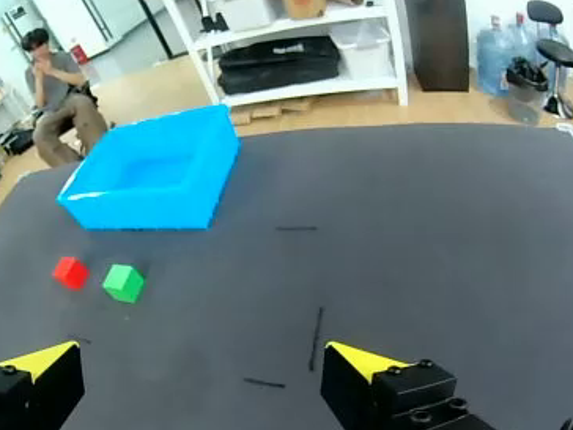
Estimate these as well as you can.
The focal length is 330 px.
Q: Which has more distance from the camera: the spot at (458, 88) or the spot at (14, 170)?
A) the spot at (14, 170) B) the spot at (458, 88)
A: A
Q: Which has more distance from the camera: the spot at (186, 87) or the spot at (389, 216)?
A) the spot at (186, 87) B) the spot at (389, 216)
A: A
Q: Which has more distance from the camera: the spot at (142, 386) or the spot at (230, 255)?
A) the spot at (142, 386) B) the spot at (230, 255)
A: B
Q: What's the depth of the spot at (348, 164) in this frame?
A) 40 cm B) 58 cm
A: A
Q: Distance between the spot at (142, 386) and the spot at (348, 164) please
A) 8 cm B) 4 cm C) 17 cm D) 34 cm
A: D
